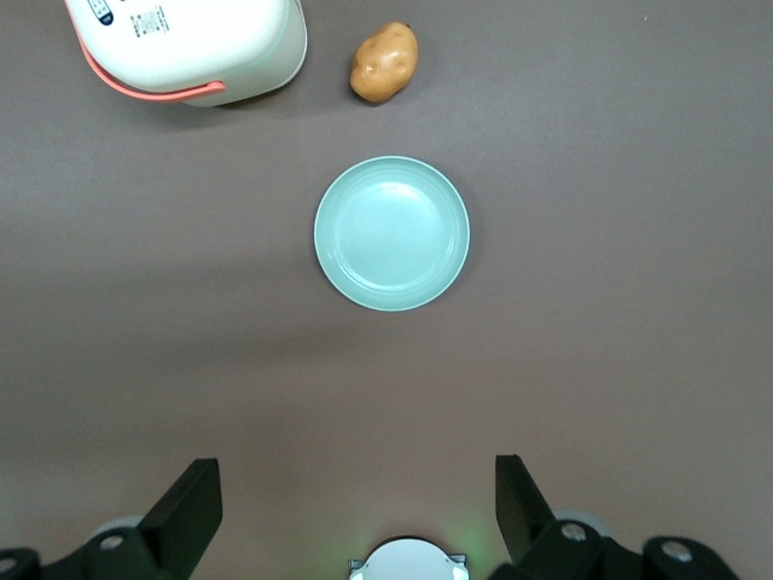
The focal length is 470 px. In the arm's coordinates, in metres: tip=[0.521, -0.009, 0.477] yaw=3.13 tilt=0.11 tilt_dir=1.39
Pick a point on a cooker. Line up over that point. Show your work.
Cooker: at (191, 45)
Where the gripper would land: (392, 246)
Error right in the image ≈ -0.169 m
Error up in the image ≈ 0.206 m
Image right, in the arm's axes = (cos(yaw), sin(yaw)) = (cos(3.13), sin(3.13)) = (-1.000, 0.012)
Image up, in the arm's axes = (-sin(yaw), cos(yaw)) = (-0.012, -1.000)
Move = error right × image right + error up × image up = -0.169 × (-1.000, 0.012) + 0.206 × (-0.012, -1.000) = (0.167, -0.208) m
Target = tip + move = (0.521, -0.009) + (0.167, -0.208) = (0.688, -0.217) m
Length of the move = √(0.167² + (-0.208)²) = 0.267 m
Lined up to begin with (within 0.02 m)? 0.267 ≥ 0.02, so no
